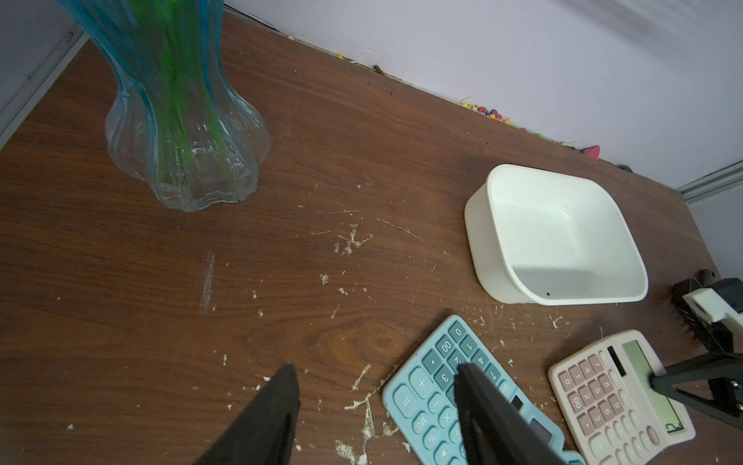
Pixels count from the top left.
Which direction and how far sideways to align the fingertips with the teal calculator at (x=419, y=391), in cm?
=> 4.2 cm to the right
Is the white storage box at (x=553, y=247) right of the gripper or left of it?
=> Right
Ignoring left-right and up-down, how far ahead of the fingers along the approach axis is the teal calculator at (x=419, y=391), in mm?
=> 89 mm
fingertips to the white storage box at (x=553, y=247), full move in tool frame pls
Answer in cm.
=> 26.5 cm to the right, 10.8 cm down, 26.9 cm forward
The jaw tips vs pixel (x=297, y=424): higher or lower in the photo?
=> Higher
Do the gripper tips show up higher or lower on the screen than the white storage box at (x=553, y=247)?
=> Lower
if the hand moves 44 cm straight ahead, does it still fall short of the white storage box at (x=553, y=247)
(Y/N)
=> N
